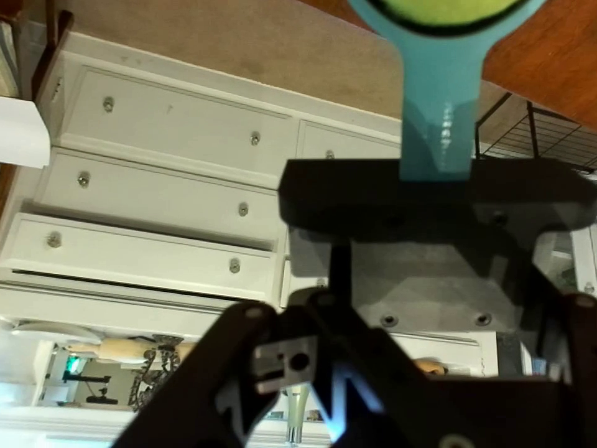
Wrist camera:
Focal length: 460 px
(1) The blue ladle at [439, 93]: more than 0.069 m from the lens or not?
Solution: yes
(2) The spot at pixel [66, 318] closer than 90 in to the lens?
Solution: yes
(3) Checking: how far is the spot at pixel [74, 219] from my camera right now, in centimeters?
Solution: 123.7 cm
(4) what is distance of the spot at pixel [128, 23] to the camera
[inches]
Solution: 54.3 in
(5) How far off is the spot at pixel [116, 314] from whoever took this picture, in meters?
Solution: 1.191 m
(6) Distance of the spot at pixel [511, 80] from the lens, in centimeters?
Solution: 34.7 cm
